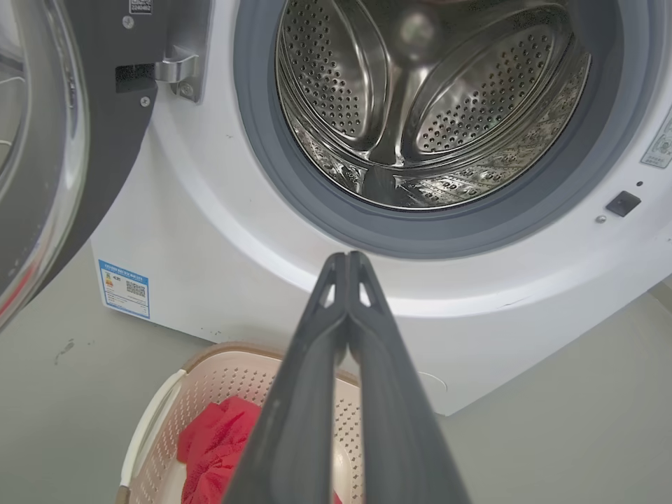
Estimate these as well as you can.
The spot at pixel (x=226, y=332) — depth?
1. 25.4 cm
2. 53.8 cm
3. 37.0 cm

2

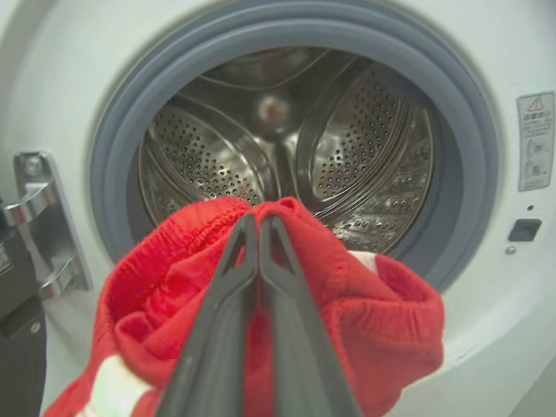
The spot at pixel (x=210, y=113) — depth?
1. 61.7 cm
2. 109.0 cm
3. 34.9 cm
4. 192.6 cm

1

